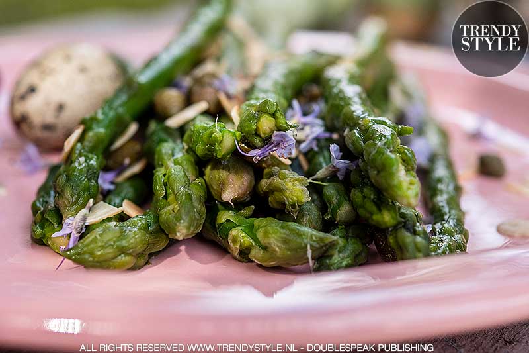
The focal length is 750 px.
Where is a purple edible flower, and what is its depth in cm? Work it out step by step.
Location: (74, 228)
Opposite edges: (55, 269), (92, 199)
Span in the image = sqrt((92 - 55)^2 + (269 - 199)^2) = 79 px
Physical span: about 1.8 cm
Depth = focal length * physical span / span in the image = 750 * 1.8 / 79 = 17.1 cm
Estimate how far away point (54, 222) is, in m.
0.173
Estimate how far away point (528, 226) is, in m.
0.187
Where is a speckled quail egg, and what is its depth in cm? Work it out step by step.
Location: (63, 91)
Opposite edges: (18, 129), (108, 52)
Span in the image = sqrt((108 - 18)^2 + (129 - 52)^2) = 118 px
Physical span: about 3.7 cm
Depth = focal length * physical span / span in the image = 750 * 3.7 / 118 = 23.5 cm
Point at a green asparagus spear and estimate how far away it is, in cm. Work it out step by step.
Location: (436, 174)
Opposite edges: (412, 80), (455, 252)
Span in the image = sqrt((455 - 412)^2 + (252 - 80)^2) = 177 px
Physical span: about 4.8 cm
Depth = focal length * physical span / span in the image = 750 * 4.8 / 177 = 20.3 cm
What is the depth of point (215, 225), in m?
0.172
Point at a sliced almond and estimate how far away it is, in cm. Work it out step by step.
Location: (187, 114)
Opposite edges: (166, 125), (207, 102)
Span in the image = sqrt((207 - 166)^2 + (125 - 102)^2) = 47 px
Physical span: about 1.3 cm
Depth = focal length * physical span / span in the image = 750 * 1.3 / 47 = 20.7 cm
